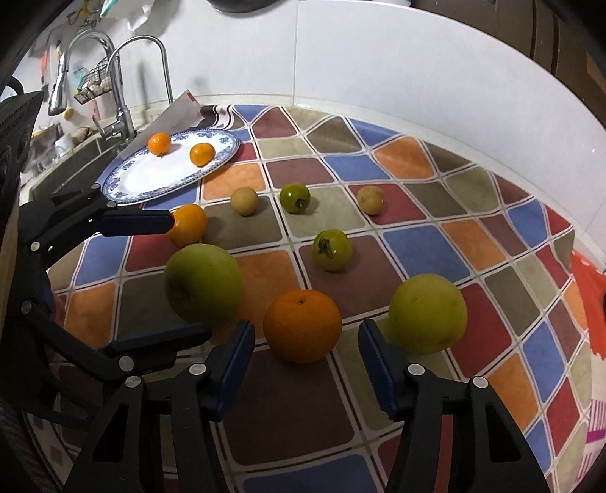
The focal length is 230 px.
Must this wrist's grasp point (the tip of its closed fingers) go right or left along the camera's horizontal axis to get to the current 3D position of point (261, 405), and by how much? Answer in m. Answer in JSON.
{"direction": "left", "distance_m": 0.026}

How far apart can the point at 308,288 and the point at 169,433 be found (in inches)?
5.33

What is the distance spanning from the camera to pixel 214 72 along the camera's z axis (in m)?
0.327

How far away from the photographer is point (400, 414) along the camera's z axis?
0.203 ft

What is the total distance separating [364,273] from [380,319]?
3.8cm

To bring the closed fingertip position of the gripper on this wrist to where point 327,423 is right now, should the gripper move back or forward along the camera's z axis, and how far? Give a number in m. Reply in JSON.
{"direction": "back", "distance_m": 0.024}

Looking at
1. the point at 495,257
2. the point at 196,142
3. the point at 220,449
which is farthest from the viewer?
the point at 196,142

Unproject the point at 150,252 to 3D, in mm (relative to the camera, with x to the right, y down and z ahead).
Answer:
(-138, -8, 174)

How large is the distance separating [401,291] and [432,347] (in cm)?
3.8

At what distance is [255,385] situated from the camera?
118 millimetres

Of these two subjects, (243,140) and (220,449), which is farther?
(243,140)

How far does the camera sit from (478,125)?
0.217m

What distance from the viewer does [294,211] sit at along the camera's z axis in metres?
0.204

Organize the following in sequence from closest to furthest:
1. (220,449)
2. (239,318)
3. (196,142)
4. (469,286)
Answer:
1. (220,449)
2. (239,318)
3. (469,286)
4. (196,142)

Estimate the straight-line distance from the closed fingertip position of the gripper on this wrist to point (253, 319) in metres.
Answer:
0.038

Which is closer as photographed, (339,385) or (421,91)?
(339,385)

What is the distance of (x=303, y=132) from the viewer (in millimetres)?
328

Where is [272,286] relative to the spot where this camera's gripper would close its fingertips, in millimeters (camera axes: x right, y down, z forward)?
(-25, -19, 31)

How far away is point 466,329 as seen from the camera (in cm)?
14.1

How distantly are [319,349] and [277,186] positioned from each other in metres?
0.181

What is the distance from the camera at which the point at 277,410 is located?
10.9 cm

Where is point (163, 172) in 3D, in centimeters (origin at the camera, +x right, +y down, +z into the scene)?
(-19.6, -12.3, 26.1)

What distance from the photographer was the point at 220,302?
0.117 metres

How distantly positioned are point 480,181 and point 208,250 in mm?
331

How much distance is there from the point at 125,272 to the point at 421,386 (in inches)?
8.72

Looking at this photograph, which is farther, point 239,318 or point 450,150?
point 450,150

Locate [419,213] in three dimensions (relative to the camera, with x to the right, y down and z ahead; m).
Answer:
(0.120, -0.051, 0.224)
